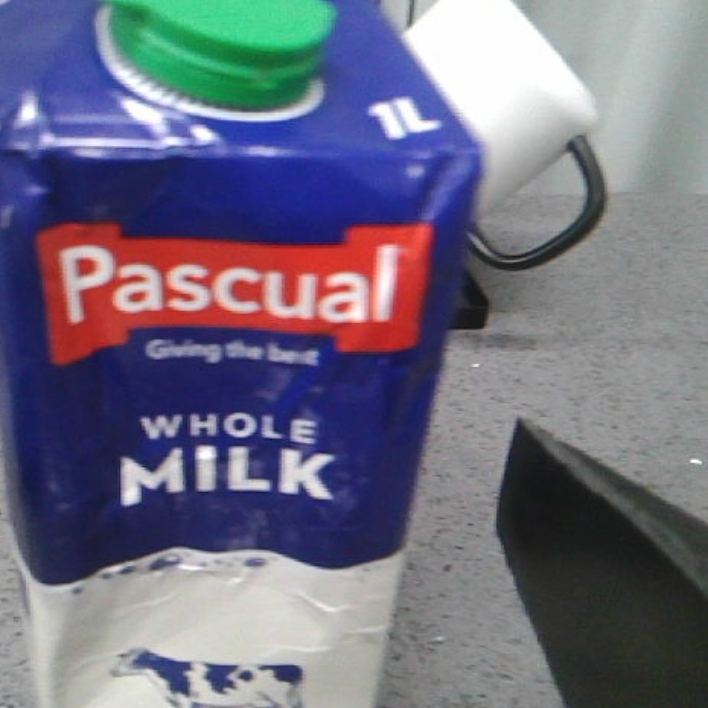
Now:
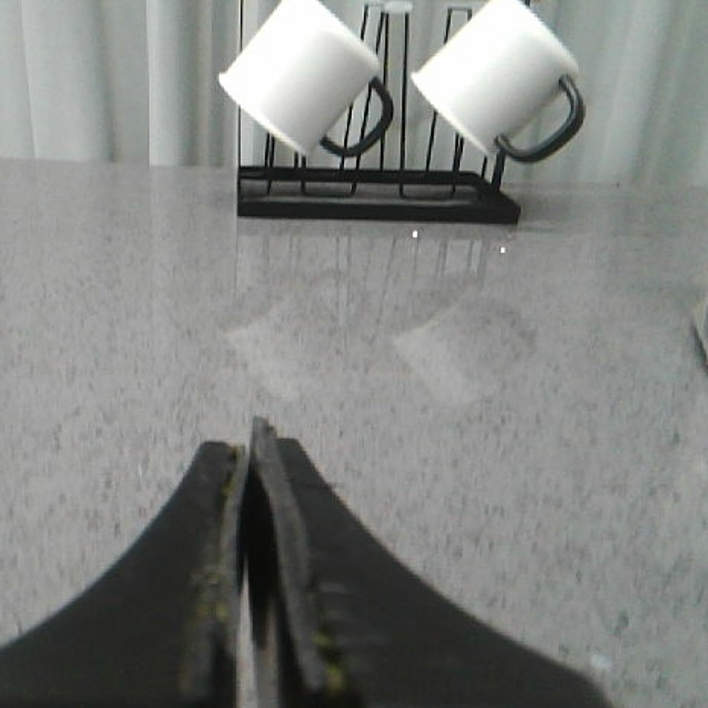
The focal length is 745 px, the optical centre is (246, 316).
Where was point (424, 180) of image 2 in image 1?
hidden
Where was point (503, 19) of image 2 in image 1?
[484, 42]
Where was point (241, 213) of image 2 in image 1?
hidden
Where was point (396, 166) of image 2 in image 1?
hidden
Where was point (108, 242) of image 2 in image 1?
out of view
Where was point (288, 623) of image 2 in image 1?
on the gripper
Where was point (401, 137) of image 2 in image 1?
hidden
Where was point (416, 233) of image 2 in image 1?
hidden
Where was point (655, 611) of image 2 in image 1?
out of view
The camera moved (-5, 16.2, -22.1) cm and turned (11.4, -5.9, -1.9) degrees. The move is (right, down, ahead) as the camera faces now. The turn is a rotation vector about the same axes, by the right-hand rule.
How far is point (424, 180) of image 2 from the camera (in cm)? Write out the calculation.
Match in image 1: hidden, so can't triangulate
Depth by eye: about 70.7 cm
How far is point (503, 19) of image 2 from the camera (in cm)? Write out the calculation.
Match in image 1: (484, 42)
Lens distortion: small
With the camera's turn undone = (484, 42) rotated by (-11.4, 5.9, 1.9) degrees = (564, 203)
Parallax in y = 203 - 19 = 184 px
Pixels from centre = 203 - 316 = -113 px
Depth = (focal length * move down - pixels from centre * move ahead) / parallax = (745 * 16.2 - (-113) * (-22.1)) / 184 = (12069 - 2497.3) / 184 = 9571.7 / 184 = 52.0 cm
